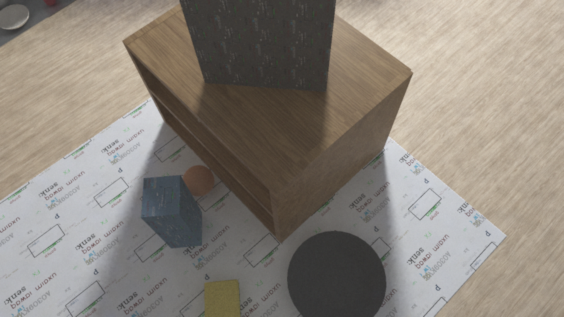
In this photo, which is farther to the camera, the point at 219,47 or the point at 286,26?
the point at 219,47

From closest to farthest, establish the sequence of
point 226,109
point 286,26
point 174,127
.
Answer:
point 286,26 → point 226,109 → point 174,127

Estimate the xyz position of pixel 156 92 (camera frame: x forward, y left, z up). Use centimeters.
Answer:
(88.6, 25.8, 13.6)

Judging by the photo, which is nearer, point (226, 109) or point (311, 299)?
point (226, 109)

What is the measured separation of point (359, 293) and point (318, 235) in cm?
13.5

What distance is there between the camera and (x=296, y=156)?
666 mm

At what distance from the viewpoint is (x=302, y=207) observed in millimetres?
809

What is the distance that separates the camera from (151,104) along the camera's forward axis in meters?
1.05

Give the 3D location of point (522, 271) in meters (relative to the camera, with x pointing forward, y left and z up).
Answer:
(1.627, -0.904, -0.425)

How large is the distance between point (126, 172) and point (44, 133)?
1238 mm

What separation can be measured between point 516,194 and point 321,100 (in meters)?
1.40

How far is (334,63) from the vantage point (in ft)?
2.44

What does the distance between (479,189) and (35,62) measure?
7.067ft

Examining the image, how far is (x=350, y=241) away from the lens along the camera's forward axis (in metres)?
0.87

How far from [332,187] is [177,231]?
0.31m

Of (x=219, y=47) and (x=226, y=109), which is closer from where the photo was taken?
(x=219, y=47)

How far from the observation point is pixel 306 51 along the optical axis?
63.1cm

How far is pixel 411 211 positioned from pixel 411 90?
48.17 inches

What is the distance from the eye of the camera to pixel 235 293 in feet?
2.68

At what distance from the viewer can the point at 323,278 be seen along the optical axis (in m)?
0.85

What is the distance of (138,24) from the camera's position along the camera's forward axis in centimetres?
223.6

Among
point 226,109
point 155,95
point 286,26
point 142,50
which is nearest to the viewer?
point 286,26

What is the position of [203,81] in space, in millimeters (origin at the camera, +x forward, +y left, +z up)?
(734, 133, 131)
